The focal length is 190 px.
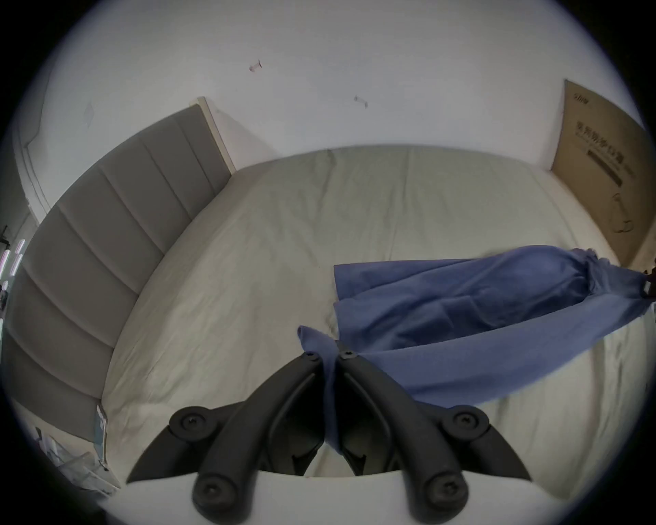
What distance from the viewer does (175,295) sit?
32.3 cm

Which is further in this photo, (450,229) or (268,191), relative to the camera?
(268,191)

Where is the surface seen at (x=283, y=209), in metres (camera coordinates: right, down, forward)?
(-0.101, -0.123, 0.423)

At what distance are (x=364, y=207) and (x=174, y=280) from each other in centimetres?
45.1

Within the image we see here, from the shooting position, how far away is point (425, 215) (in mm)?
323

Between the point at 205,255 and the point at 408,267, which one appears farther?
the point at 205,255

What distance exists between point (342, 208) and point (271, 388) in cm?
35.7

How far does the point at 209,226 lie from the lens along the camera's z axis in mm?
465

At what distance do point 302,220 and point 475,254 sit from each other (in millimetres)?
320

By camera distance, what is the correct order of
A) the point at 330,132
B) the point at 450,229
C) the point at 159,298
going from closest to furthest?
the point at 450,229 < the point at 159,298 < the point at 330,132

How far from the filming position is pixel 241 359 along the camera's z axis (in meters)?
0.22

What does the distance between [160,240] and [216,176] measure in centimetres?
34.7

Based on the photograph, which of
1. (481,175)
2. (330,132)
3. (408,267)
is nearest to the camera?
(408,267)

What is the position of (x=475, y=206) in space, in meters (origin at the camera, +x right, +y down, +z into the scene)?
(0.307, -0.118, 0.318)

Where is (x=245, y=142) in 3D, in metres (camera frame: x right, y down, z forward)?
(-0.344, -0.500, 0.659)

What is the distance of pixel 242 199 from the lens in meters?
0.52

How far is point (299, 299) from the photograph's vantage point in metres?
0.27

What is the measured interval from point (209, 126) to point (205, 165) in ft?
0.62

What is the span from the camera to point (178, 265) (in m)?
0.39

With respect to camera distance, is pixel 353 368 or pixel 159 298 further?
pixel 159 298

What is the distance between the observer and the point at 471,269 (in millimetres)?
228

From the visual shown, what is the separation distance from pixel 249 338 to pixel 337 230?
0.23 metres

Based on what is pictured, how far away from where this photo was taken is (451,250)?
10.41 inches
